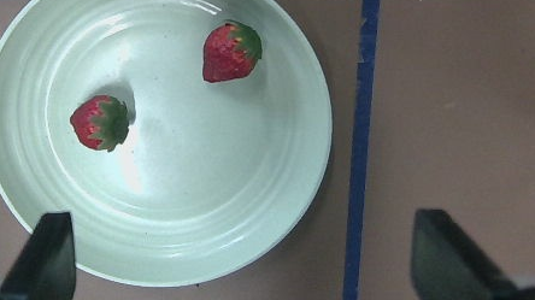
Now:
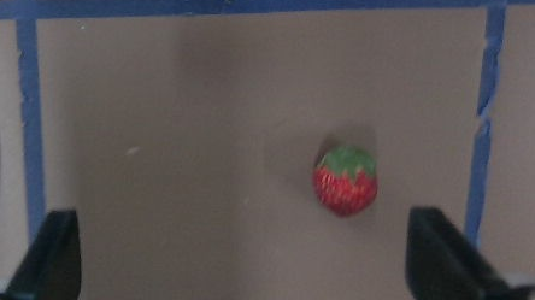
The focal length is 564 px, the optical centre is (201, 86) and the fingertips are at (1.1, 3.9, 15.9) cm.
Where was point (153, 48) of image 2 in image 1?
[480, 18]
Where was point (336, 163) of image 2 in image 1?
out of view
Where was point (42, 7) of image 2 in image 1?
out of view
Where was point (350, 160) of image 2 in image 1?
out of view
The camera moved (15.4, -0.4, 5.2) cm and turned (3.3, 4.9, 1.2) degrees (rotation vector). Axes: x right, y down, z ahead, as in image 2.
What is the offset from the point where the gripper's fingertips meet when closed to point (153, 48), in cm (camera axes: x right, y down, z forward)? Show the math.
In image 1: (480, 18)
Lens distortion: small
With the camera's turn undone = (480, 18) rotated by (-3.3, -4.9, -1.2) degrees = (420, 48)
Parallax in x = 420 − 153 = 267 px
Pixels from centre = 420 − 201 = 219 px
Depth = (focal length × move right − pixels from centre × move ahead) ÷ parallax = (564 × 15.4 − 219 × 5.2) ÷ 267 = (8685.6 − 1138.8) ÷ 267 = 7546.8 ÷ 267 = 28.3 cm
Right of the camera = (x − centre x) × depth ÷ focal length = (153 − 201) × 28.3 ÷ 564 = -2.4 cm
Down from the camera = (y − centre y) × depth ÷ focal length = (48 − 86) × 28.3 ÷ 564 = -1.9 cm
From the fingertips = (right, down, depth) − fingertips = (-2.4, -1.9, 28.3) − (1.1, 3.9, 15.9) = (-3.5, -5.8, 12.4) cm
Between the fingers? no
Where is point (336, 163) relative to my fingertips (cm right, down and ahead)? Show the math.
In image 1: out of view, so can't triangulate
Estimated depth ≈ 28.0 cm
Right of the camera = (x − centre x) × depth ÷ focal length = (336 − 201) × 28.0 ÷ 564 = 6.7 cm
Down from the camera = (y − centre y) × depth ÷ focal length = (163 − 86) × 28.0 ÷ 564 = 3.8 cm
From the fingertips = (right, down, depth) − fingertips = (6.7, 3.8, 28.0) − (1.1, 3.9, 15.9) = (5.6, -0.1, 12.1) cm
Between the fingers? no
